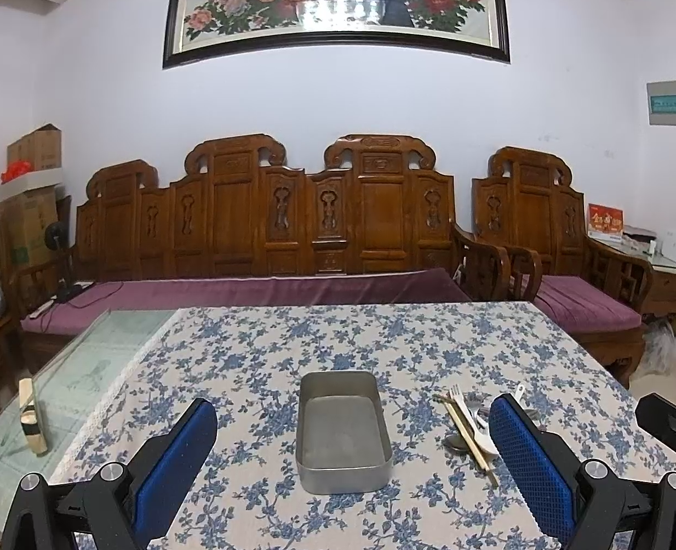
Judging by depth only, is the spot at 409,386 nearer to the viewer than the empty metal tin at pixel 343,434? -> no
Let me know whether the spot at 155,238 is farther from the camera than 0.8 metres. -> yes
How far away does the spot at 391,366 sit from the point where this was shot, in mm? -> Roughly 647 millimetres from the viewpoint.
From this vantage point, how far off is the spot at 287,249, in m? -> It's roughly 1.55 metres from the lens.
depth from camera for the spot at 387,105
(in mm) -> About 1477 millimetres from the camera.
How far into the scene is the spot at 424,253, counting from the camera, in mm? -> About 1543 millimetres from the camera.
